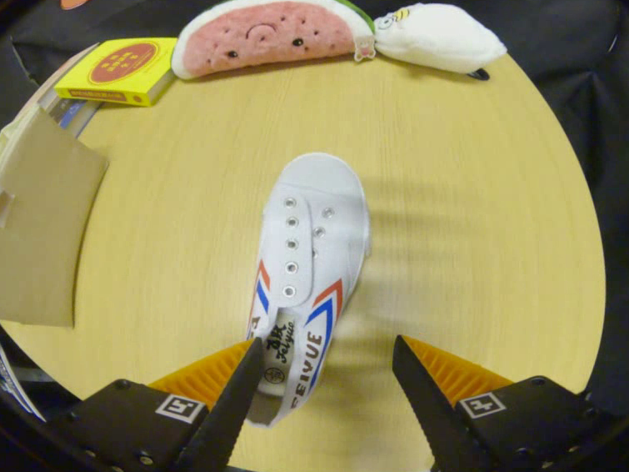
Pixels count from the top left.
Check which of the point at <527, 175> and the point at <541, 278> is farther from the camera.
Answer:
point at <527, 175>
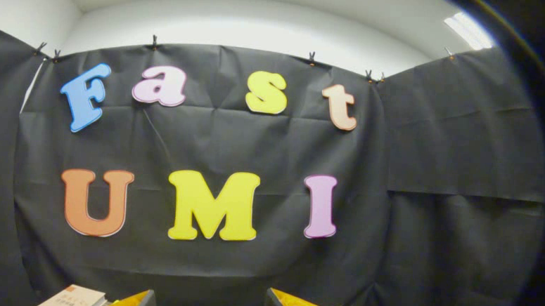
Check which of the point at <214, 282> and the point at <320, 147> is farther from the camera.
Answer:
point at <320, 147>
